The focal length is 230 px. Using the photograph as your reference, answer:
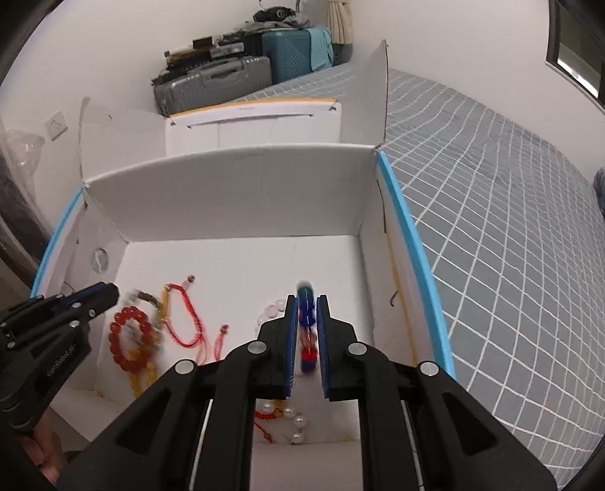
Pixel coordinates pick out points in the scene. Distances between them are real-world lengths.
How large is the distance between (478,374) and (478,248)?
0.598 ft

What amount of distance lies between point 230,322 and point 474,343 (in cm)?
25.7

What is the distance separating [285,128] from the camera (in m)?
0.37

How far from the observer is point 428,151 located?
451 millimetres

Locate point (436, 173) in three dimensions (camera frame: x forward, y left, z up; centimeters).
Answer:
(39.0, -24.9, 14.3)

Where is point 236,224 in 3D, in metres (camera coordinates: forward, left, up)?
(0.250, 0.081, 0.024)

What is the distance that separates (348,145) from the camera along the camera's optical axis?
0.18m

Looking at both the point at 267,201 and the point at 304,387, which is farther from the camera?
the point at 267,201

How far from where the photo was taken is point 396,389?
0.186 feet

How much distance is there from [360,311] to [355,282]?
0.106ft

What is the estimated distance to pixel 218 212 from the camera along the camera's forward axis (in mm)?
234

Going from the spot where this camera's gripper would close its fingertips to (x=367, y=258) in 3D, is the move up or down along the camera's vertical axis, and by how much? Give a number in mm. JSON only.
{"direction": "up", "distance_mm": 24}

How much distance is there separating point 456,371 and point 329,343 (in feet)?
0.61

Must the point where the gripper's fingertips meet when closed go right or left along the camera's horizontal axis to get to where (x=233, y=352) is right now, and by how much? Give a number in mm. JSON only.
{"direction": "left", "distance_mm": 28}

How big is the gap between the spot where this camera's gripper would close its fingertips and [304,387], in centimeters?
9.9

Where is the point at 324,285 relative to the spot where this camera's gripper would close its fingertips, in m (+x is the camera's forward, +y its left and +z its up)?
(0.105, -0.015, -0.004)

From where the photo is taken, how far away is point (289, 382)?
68mm

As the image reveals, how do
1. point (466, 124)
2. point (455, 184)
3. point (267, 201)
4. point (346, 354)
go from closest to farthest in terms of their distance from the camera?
point (346, 354) < point (267, 201) < point (455, 184) < point (466, 124)

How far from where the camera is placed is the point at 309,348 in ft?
0.40

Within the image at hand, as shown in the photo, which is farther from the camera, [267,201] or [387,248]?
[267,201]

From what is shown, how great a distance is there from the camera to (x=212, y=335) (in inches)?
7.91

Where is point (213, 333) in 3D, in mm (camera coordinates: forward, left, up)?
(202, 93, -85)

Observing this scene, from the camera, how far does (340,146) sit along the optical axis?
0.18 metres

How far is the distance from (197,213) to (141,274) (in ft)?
0.37

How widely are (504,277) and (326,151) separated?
0.29 m

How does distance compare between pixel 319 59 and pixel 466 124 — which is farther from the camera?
pixel 319 59

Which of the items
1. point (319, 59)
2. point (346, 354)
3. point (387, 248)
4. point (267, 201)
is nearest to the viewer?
point (346, 354)
